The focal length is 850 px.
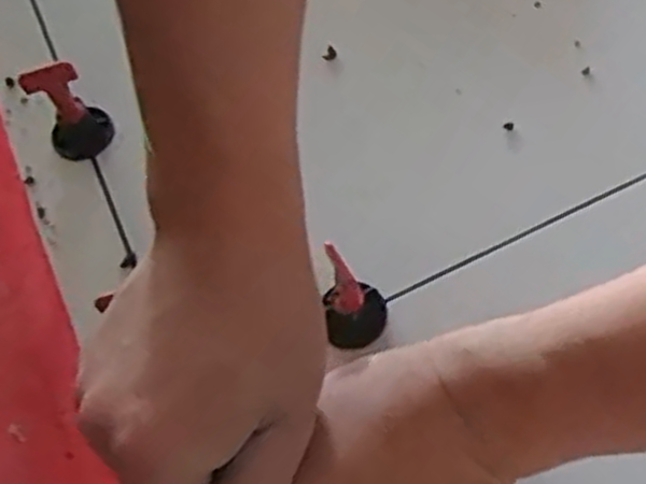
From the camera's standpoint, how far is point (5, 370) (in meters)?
0.38

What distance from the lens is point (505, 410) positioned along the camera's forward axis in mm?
282

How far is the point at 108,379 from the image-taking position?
0.933 feet

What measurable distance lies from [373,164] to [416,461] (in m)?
0.16

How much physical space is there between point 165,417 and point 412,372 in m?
0.09

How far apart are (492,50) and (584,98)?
0.06 m

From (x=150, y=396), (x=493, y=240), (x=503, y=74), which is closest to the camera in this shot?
(x=150, y=396)

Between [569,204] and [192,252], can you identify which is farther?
[569,204]

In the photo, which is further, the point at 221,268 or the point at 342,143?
the point at 342,143

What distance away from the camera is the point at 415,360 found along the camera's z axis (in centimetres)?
30.9

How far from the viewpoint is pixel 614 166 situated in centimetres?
39.7

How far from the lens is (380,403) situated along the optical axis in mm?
301

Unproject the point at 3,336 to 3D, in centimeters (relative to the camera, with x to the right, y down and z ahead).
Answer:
(-14.0, 4.1, 38.7)

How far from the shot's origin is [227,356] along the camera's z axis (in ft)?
0.89

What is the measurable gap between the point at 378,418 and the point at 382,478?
2.0 cm

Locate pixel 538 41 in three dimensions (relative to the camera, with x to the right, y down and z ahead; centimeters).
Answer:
(11.5, -10.7, 44.1)

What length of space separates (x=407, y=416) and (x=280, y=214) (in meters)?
0.08

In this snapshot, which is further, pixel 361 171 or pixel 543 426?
pixel 361 171

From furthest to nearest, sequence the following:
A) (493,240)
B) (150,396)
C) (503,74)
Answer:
(503,74), (493,240), (150,396)

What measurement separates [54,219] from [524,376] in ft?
0.81

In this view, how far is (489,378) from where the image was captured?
0.28 m

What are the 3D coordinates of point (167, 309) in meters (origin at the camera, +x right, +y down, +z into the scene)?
(-0.050, 0.022, 0.282)

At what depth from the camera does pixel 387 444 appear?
0.968 ft
